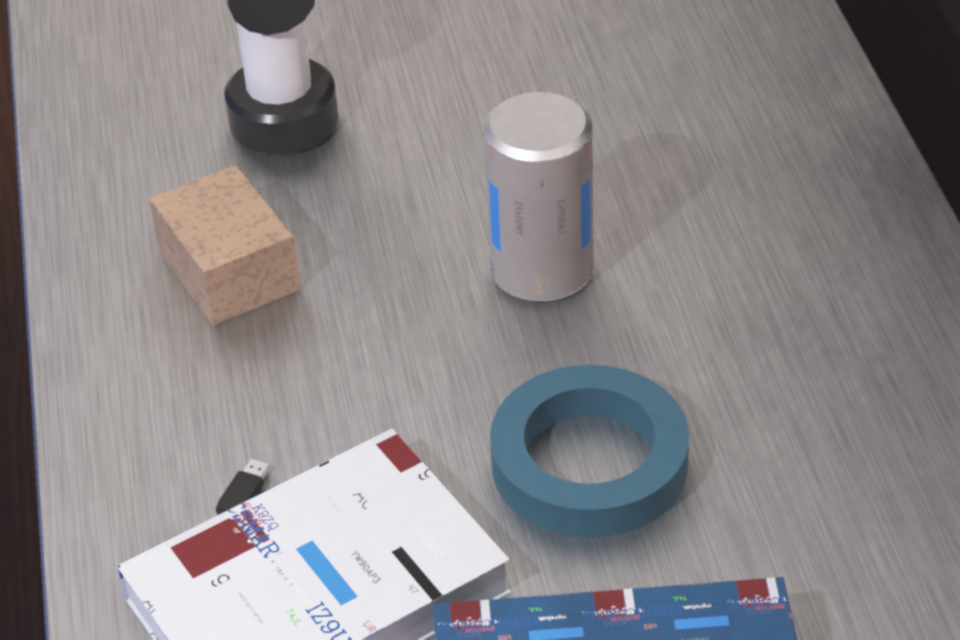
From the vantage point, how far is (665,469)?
1.208m

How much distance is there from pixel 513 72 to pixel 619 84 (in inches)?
3.04

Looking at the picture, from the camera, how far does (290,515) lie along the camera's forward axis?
1189mm

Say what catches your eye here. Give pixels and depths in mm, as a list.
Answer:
- book (322, 558): 1165 mm
- box (225, 244): 1330 mm

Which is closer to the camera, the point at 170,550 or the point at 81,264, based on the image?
the point at 170,550

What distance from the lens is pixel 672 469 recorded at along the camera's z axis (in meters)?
1.208

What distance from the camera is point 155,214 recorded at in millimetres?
1368

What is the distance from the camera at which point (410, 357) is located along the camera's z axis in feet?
4.321

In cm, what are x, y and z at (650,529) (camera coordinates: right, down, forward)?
(9.7, 11.9, 120.8)

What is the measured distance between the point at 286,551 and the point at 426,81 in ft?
1.528

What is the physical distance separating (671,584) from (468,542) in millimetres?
115

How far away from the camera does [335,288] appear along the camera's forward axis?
4.482 feet

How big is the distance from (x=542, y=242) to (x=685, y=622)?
29.1cm

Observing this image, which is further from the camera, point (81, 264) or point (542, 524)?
point (81, 264)

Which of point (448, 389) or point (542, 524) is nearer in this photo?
point (542, 524)

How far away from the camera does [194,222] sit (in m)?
1.347

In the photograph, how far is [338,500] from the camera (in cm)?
119.6

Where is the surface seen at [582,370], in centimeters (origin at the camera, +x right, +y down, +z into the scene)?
(6.1, 3.0, 126.9)
